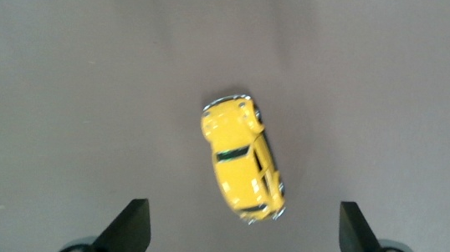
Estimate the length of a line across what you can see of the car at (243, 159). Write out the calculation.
Actual size ≈ 4.8 cm
Edges: (214, 169), (270, 151)
Apparent size = sqrt((270 - 214)^2 + (169 - 151)^2) = 59 px
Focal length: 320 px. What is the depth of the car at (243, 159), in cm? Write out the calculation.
Depth = focal length * actual size / apparent size = 320 * 4.8 / 59 = 26.0 cm
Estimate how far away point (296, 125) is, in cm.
27.2
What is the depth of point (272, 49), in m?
0.26
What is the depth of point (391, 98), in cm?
25.6
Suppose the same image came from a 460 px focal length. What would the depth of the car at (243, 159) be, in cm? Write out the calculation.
Depth = focal length * actual size / apparent size = 460 * 4.8 / 59 = 37.4 cm
